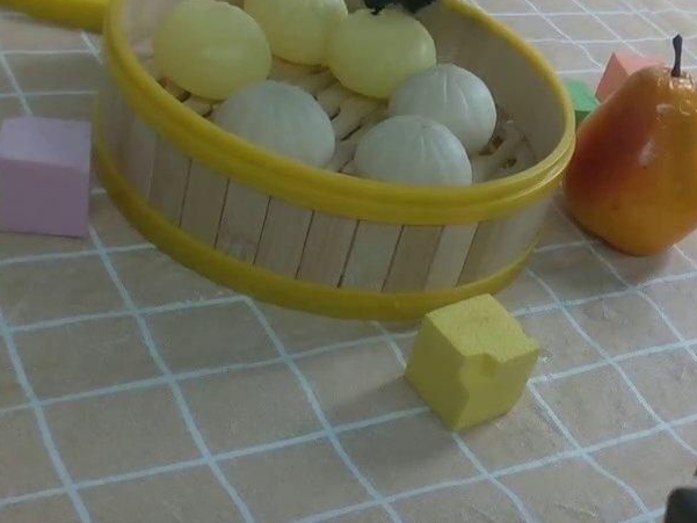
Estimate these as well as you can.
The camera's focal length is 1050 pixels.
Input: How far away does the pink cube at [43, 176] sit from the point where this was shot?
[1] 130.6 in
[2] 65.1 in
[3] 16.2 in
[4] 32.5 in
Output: [3] 16.2 in
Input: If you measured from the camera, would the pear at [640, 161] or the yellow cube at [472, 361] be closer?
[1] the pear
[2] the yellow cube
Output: [2] the yellow cube
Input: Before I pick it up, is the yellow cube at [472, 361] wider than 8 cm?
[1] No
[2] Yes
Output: [1] No
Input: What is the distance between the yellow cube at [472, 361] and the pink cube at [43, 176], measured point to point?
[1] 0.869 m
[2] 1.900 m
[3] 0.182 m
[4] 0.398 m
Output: [3] 0.182 m
